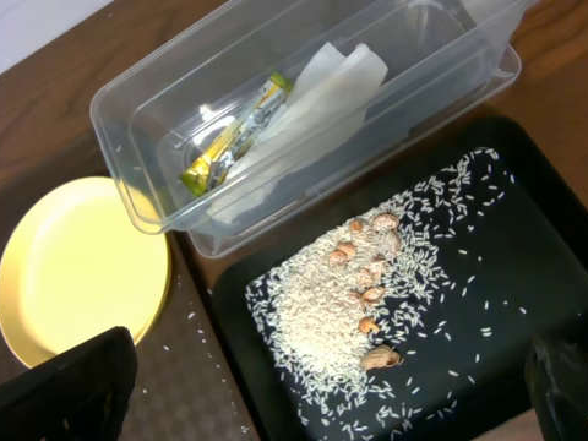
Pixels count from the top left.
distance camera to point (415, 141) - 13.1 inches
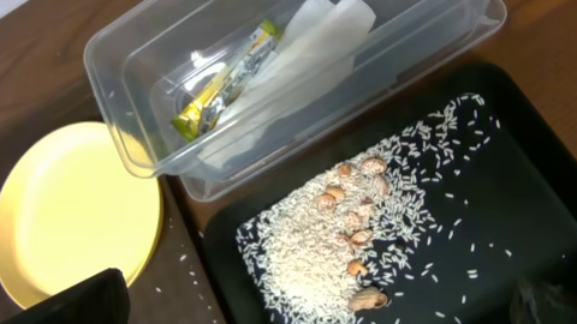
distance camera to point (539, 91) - 12.0 inches
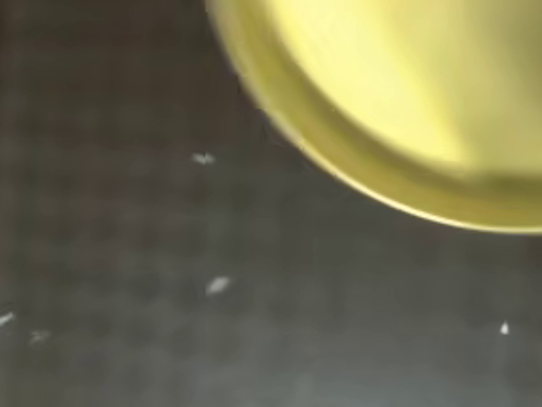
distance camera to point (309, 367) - 8.4 inches
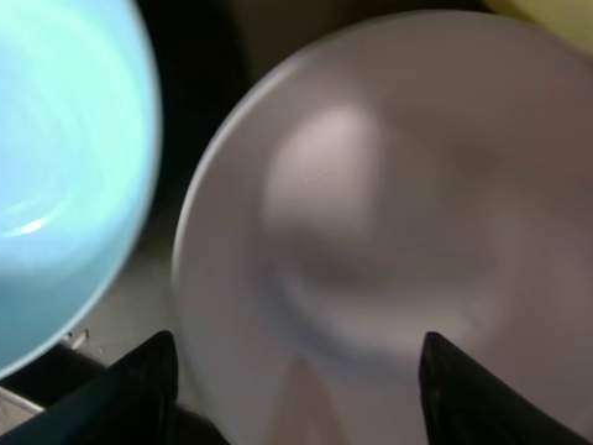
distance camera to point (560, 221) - 6.1 inches
